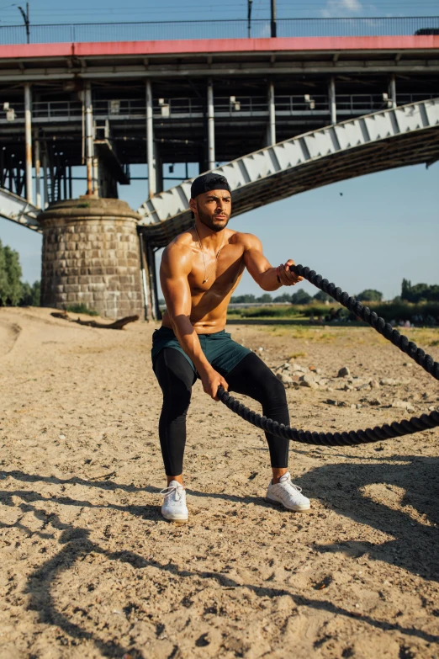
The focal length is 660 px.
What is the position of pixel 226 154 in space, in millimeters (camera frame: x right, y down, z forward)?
(470, -11490, 43312)

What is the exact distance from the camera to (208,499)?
4.16m

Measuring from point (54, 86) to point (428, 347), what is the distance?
2392cm

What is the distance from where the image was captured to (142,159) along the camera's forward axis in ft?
138

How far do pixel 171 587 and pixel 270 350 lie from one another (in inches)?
528

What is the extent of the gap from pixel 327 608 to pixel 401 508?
144 centimetres

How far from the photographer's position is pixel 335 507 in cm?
394

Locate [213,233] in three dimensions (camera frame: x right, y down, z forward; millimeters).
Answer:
(-39, -599, 4117)

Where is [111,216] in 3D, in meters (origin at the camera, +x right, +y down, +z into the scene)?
(-4.94, -5.15, 30.16)

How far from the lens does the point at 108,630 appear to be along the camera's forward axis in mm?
2496

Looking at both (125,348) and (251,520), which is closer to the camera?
(251,520)

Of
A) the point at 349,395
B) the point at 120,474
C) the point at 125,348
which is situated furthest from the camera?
the point at 125,348

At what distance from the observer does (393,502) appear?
4020mm

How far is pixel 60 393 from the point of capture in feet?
29.3

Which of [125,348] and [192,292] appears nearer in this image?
[192,292]

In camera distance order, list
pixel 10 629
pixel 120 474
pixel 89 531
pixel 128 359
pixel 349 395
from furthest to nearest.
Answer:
pixel 128 359 → pixel 349 395 → pixel 120 474 → pixel 89 531 → pixel 10 629

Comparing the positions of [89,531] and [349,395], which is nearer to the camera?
[89,531]

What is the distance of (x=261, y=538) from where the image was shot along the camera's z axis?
345 cm

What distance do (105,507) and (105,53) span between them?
29632 millimetres

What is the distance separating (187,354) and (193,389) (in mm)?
5864

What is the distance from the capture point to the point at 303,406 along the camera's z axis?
7.83 metres

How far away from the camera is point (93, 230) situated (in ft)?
98.7

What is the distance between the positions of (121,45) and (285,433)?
29.8 metres
